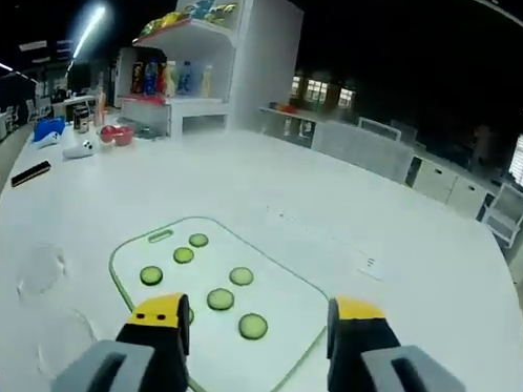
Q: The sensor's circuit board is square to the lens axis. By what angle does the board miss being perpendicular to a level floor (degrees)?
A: 27
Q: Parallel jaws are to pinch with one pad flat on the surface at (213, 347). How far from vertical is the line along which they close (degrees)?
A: 0
